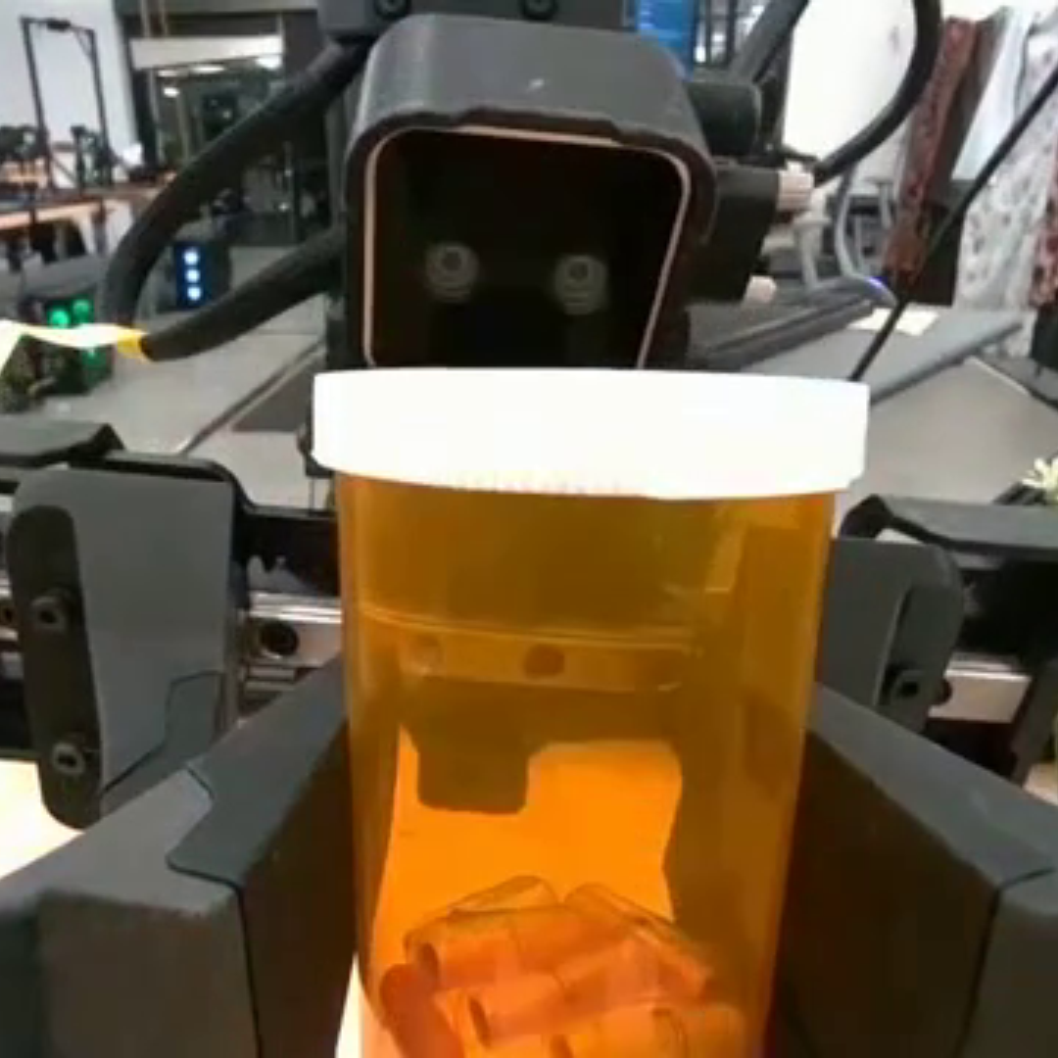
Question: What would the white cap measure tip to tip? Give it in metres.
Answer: Somewhere around 0.044 m.

